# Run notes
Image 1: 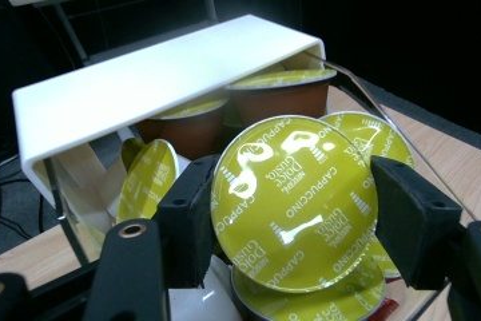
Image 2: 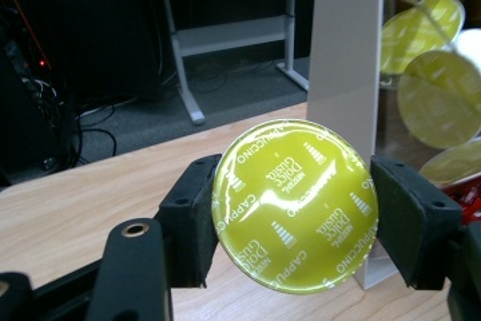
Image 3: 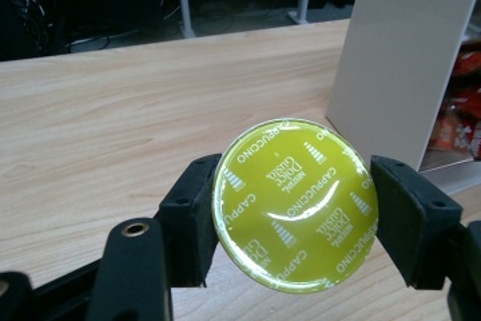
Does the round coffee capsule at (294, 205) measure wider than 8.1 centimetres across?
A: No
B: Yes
A
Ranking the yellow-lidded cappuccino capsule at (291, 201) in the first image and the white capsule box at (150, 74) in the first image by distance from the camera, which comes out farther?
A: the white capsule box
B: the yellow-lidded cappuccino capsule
A
